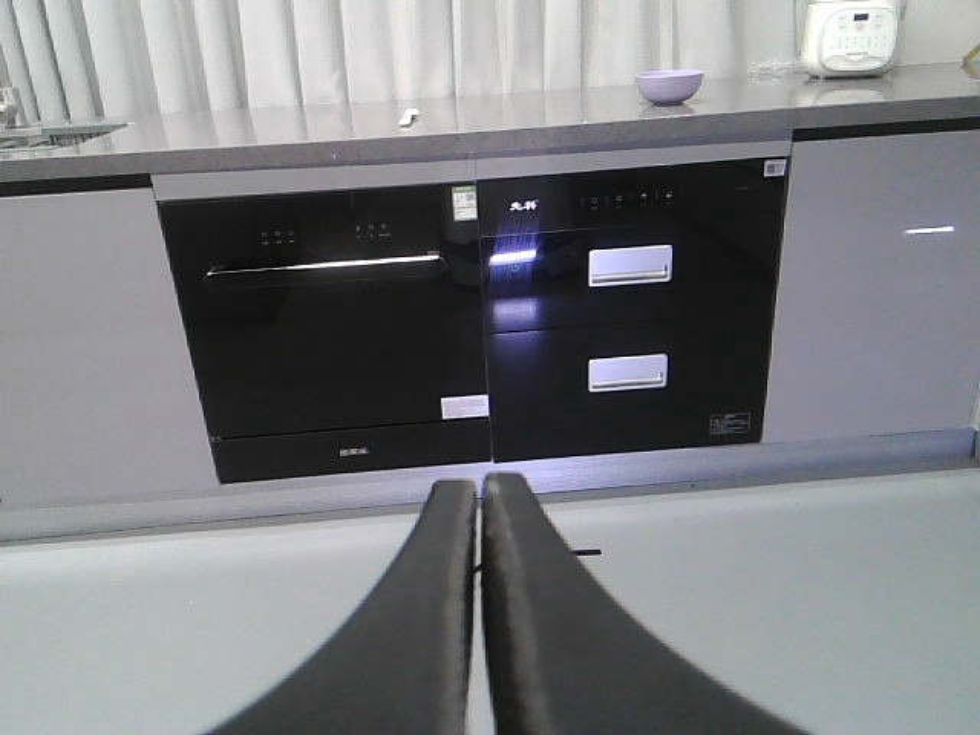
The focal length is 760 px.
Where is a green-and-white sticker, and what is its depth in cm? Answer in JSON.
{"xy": [461, 198], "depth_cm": 140.6}
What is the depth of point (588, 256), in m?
1.47
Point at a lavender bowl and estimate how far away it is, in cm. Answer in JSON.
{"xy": [668, 86], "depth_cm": 145.3}
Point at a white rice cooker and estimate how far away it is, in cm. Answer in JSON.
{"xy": [850, 35], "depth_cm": 166.9}
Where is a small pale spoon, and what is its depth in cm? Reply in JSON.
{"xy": [408, 117], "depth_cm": 151.2}
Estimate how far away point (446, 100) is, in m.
1.84
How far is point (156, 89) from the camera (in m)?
1.91
